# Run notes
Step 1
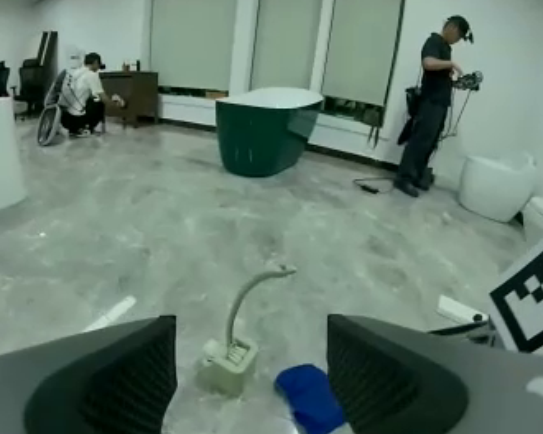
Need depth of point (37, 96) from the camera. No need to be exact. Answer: about 141 inches
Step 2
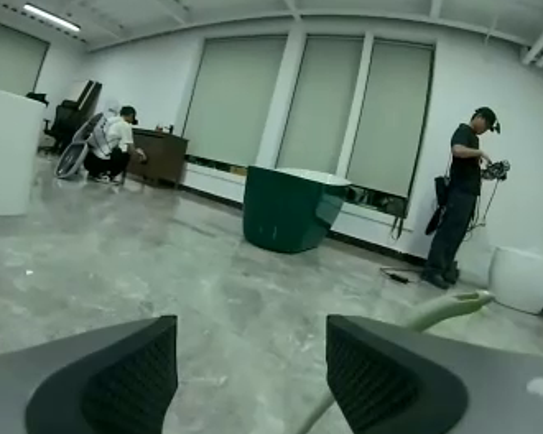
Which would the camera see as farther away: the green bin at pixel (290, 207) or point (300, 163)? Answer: point (300, 163)
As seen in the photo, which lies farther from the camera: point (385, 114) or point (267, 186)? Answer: point (385, 114)
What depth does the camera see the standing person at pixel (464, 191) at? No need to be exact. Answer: about 68 inches
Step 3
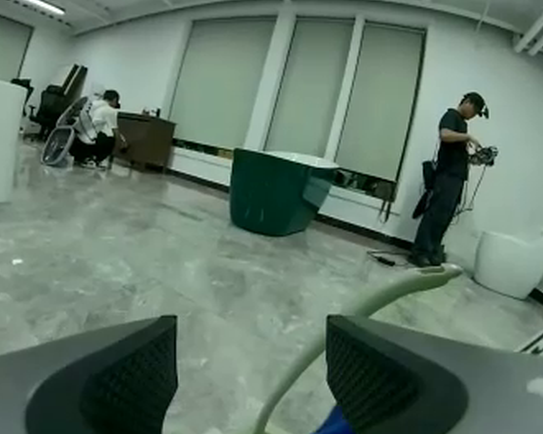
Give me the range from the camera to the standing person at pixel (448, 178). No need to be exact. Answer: about 70 inches
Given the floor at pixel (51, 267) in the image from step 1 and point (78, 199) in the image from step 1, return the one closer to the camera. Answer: the floor at pixel (51, 267) in the image from step 1
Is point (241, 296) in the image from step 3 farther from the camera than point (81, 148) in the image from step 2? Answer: no
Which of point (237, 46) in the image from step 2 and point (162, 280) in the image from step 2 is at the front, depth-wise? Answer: point (162, 280) in the image from step 2
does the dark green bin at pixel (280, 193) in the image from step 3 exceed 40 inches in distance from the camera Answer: yes
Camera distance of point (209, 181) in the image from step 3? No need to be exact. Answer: about 136 inches
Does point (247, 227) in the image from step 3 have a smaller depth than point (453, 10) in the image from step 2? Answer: yes
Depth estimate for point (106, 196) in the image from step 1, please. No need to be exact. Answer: about 42 inches
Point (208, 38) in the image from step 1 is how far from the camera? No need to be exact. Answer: about 115 inches
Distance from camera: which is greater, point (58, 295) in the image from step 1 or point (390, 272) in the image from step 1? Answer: point (390, 272) in the image from step 1
